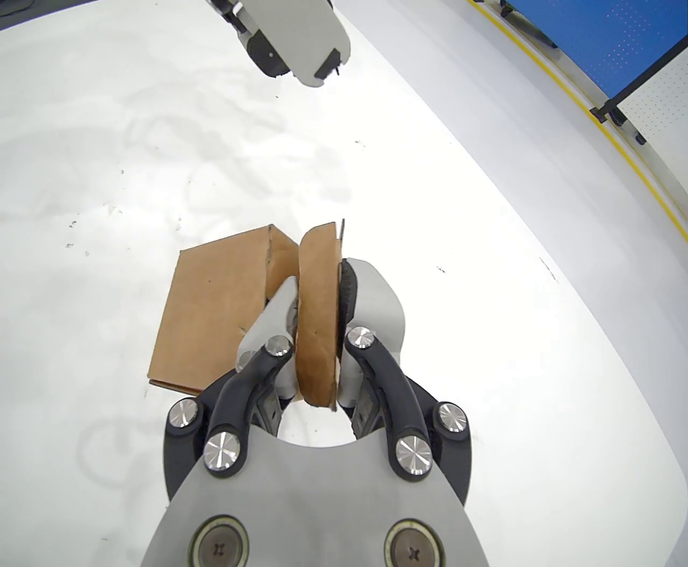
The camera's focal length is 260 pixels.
Question: Order the surface at 572,98 and the surface at 587,311 by distance to the camera: which is closest?
Answer: surface at 587,311

Question: Any idea how far the surface at 165,56 is from the surface at 551,68? Measure in centimeters.
Answer: 307.1

Question: Work out how far the surface at 316,110 is from the camera's viewpoint. Measure in centimeters.
Answer: 30.6

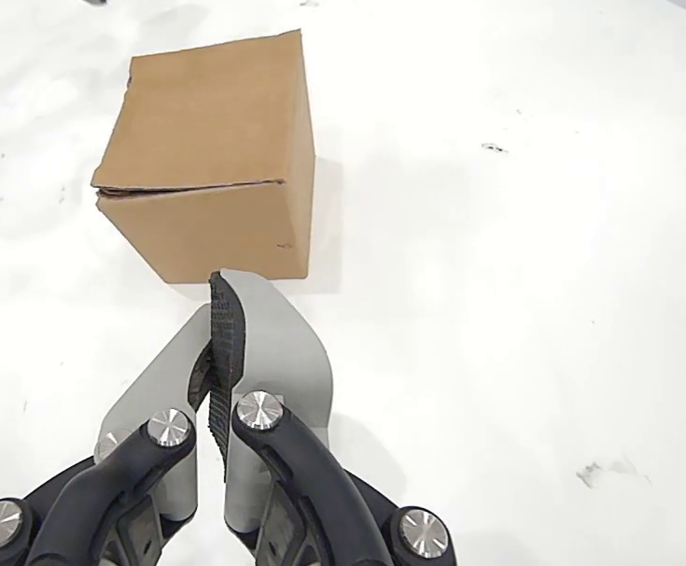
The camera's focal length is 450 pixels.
Question: Order the surface at 316,108 and the surface at 545,480 by distance to the camera: which is closest?
Answer: surface at 545,480

Question: Any idea how far the surface at 225,82 is from the surface at 122,176? Measure in centimeters.
Answer: 6.1

Question: Work out how far the surface at 321,7 is from the camera's viewpoint. Measure in centimeters.
Answer: 32.2

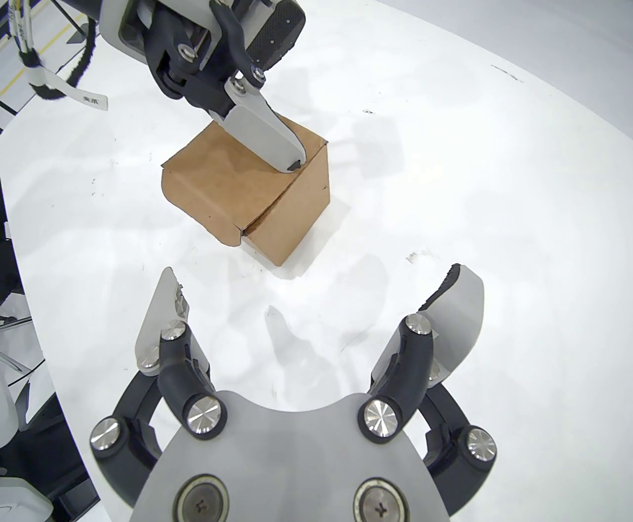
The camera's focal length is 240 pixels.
Question: Order the surface at 111,472 and the surface at 119,154 by distance to the camera: which is closest?
Answer: surface at 111,472

Question: Any idea how far the surface at 111,472 is from the surface at 60,495? Measure in centimeters.
Answer: 81.0

Question: Work out how far the surface at 279,322 is from the camera's viewpoint. Measure in centimeters.
Answer: 20.6

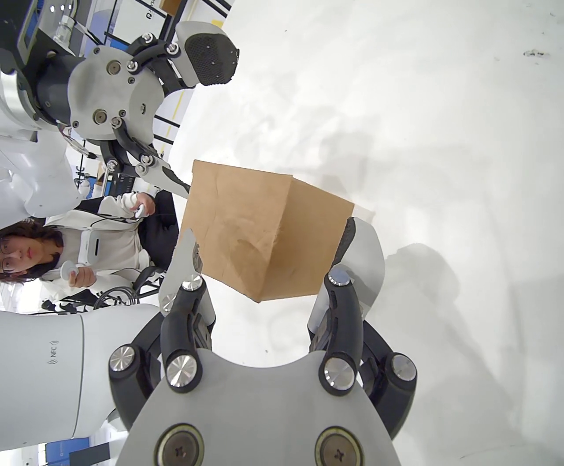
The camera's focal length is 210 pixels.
Question: Order the surface at 135,66 and the surface at 287,15 by distance to the camera: which is closest?
Answer: surface at 135,66

Question: Any idea how far the surface at 287,15 is from the surface at 266,101? Measure in centimeters.
Answer: 12.7

Question: Work out how far the surface at 181,192 is from the camera's viewpoint. Measure in centimeters.
Answer: 16.6

